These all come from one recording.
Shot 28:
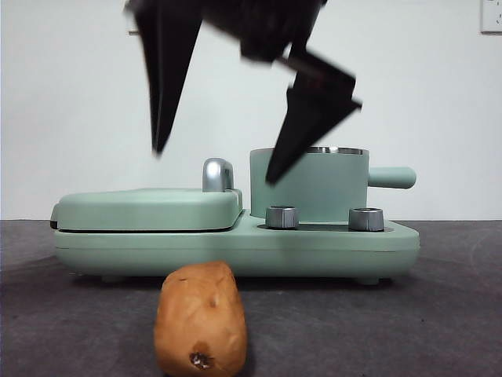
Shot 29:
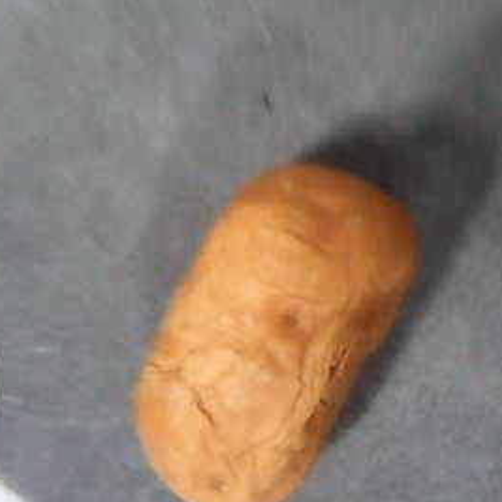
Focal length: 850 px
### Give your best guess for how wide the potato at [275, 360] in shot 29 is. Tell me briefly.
Something like 46 millimeters.

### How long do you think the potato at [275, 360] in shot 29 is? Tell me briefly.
Best guess, 88 millimeters.

